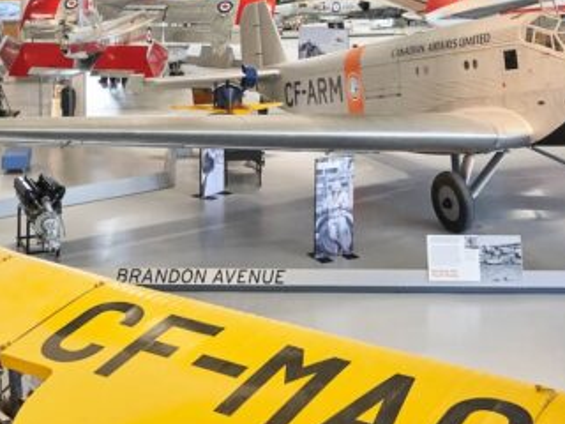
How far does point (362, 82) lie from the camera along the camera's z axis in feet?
49.2

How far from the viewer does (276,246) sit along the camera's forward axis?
1262cm

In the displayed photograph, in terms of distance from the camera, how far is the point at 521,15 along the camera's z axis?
13177 millimetres

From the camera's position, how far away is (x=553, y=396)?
140 inches

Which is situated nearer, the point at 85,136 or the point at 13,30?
the point at 85,136

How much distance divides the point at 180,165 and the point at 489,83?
5406 millimetres

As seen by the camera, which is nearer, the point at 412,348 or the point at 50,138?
the point at 412,348

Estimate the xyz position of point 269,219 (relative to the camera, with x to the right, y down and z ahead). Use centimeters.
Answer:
(-17, 10, 1399)

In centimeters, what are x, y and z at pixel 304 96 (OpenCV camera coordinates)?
(33, -172, 1643)

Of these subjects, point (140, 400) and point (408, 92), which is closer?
point (140, 400)

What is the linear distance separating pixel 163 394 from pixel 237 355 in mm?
366

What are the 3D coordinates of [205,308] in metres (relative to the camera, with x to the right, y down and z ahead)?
(-0.31, 0.38, 4.45)

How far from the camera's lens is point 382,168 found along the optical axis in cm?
1730

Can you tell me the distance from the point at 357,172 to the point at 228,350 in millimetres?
13087

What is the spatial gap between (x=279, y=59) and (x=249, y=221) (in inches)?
205

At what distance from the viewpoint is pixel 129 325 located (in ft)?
14.2

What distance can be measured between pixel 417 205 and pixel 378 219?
1011mm

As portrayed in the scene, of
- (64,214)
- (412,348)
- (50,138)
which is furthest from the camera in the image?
(64,214)

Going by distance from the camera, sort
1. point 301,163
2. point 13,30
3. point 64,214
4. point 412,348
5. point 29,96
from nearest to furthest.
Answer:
point 412,348, point 64,214, point 301,163, point 29,96, point 13,30

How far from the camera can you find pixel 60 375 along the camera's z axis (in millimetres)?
3939

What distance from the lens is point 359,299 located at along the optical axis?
34.8ft

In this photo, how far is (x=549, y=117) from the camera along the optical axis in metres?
12.6

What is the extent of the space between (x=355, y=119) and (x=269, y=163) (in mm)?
5230
